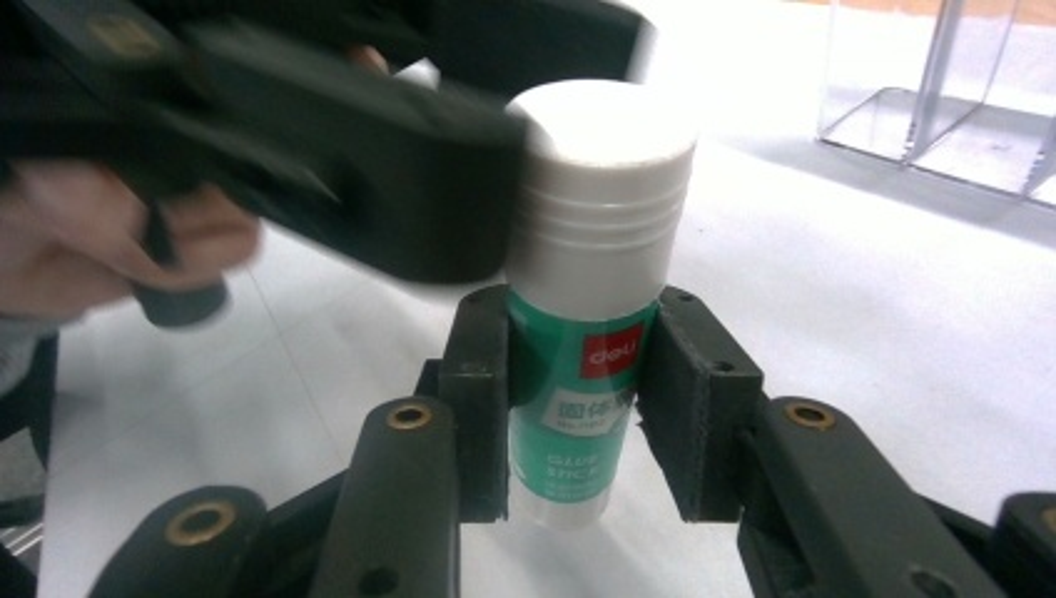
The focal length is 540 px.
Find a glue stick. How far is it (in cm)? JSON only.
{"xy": [611, 133], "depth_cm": 6.8}
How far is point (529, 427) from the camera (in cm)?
9.7
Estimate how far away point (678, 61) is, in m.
0.351
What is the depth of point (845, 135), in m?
0.242
